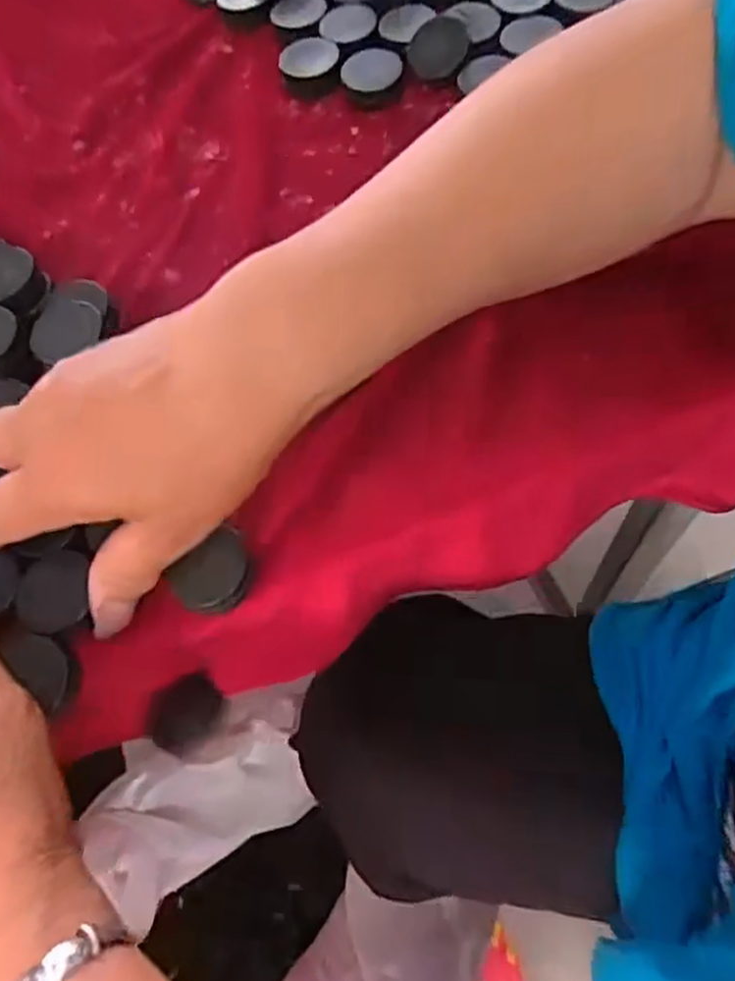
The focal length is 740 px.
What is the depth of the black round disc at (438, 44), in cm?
38.9
